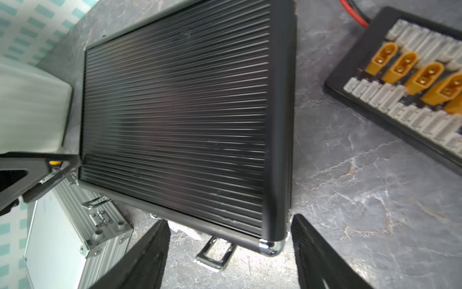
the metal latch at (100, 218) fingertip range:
28 cm
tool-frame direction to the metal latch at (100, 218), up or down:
down
